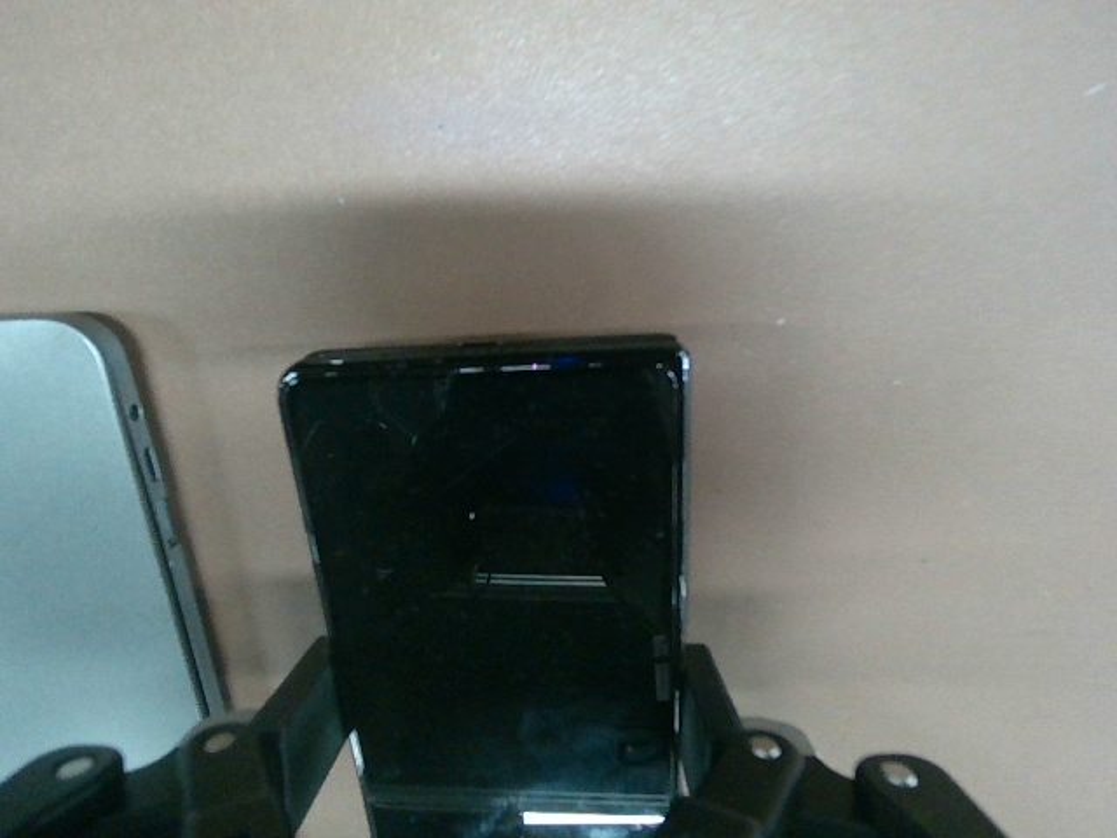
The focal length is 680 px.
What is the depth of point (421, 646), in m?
0.132
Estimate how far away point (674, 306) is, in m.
0.136
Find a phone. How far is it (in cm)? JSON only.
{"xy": [494, 487], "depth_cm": 12.1}
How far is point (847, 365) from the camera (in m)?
0.139
